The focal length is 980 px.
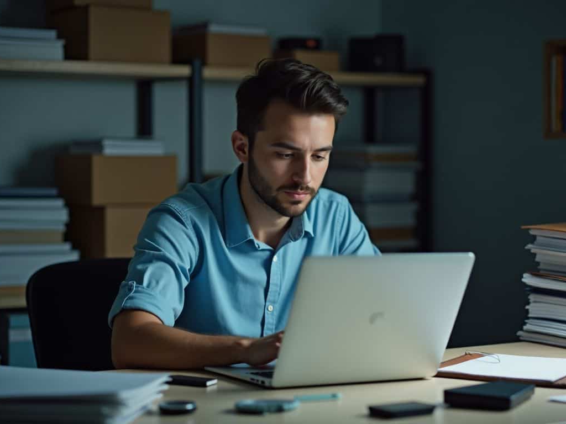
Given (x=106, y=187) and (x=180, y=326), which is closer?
(x=180, y=326)

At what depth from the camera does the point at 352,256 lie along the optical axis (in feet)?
4.82

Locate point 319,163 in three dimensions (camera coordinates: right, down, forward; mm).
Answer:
(73, -98, 1975)

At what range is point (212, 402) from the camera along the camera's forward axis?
58.0 inches

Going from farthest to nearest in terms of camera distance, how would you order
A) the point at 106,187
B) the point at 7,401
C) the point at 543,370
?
1. the point at 106,187
2. the point at 543,370
3. the point at 7,401

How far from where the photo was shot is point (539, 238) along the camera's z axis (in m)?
2.12

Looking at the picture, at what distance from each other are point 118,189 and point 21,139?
44cm

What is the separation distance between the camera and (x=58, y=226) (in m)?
3.09

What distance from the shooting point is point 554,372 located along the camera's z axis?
1.69 meters

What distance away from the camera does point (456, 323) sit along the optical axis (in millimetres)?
3695

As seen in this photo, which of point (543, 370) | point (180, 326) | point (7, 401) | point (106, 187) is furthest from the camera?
point (106, 187)

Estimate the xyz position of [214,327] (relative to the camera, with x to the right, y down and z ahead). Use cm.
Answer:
(-14, 24, 200)

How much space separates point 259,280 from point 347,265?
0.58m

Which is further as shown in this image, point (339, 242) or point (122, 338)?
point (339, 242)

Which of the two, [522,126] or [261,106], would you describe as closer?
[261,106]

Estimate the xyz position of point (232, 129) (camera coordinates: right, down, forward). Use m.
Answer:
(-0.19, -0.31, 3.72)

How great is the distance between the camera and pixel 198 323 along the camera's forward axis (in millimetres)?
2008

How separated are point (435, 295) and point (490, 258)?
204 cm

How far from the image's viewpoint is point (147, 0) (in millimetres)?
3187

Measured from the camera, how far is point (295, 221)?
6.82 ft

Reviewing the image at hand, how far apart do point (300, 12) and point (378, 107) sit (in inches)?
20.2

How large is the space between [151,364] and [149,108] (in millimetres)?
1899

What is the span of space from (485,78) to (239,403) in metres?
2.38
